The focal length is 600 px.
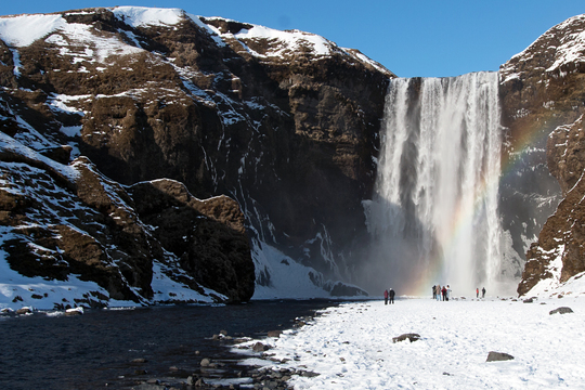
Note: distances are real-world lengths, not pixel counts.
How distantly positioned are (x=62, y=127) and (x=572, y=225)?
177ft

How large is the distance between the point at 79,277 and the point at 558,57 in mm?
58560

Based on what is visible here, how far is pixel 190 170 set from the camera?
70.2 m

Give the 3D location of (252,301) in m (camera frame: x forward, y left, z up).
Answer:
(58.37, 3.66, -10.27)

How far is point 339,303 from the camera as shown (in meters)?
53.0

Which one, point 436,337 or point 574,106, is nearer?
point 436,337

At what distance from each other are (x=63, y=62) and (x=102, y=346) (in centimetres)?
6378

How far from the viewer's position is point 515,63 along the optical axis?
74.4 m

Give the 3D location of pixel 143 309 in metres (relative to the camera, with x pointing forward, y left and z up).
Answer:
(39.76, 9.46, -7.35)

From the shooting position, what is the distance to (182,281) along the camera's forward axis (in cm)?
5220

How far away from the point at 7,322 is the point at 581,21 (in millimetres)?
70208

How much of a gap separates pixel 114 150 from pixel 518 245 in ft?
164

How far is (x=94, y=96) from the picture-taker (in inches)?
2854

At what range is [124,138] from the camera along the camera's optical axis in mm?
67771

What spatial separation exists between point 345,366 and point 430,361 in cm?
210

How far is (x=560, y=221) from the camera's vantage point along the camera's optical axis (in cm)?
5263

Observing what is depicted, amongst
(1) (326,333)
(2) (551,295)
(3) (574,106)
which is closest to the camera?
(1) (326,333)

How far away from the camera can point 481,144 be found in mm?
77246

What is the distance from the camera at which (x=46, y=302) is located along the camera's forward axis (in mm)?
35368

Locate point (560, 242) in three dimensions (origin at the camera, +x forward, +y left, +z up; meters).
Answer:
(51.48, -24.01, -4.23)

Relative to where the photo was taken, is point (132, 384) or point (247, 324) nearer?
point (132, 384)

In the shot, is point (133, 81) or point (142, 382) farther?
point (133, 81)

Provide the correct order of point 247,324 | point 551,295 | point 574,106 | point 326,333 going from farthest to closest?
point 574,106 → point 551,295 → point 247,324 → point 326,333
